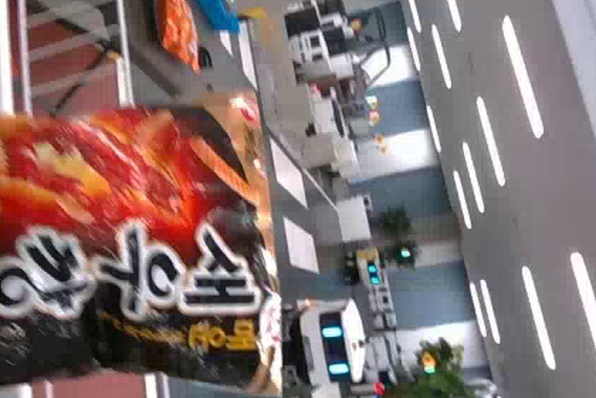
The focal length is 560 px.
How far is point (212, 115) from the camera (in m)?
0.315
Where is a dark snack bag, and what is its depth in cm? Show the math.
Pixel: (108, 233)
Opposite edges: (70, 118), (70, 374)
Apparent size = 374 - 118 = 256 px
Real size ≈ 12.7 cm
Distance = focal length · real size / apparent size = 560 · 12.7 / 256 = 27.8 cm
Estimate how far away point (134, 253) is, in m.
0.260
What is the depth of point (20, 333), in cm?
24.5
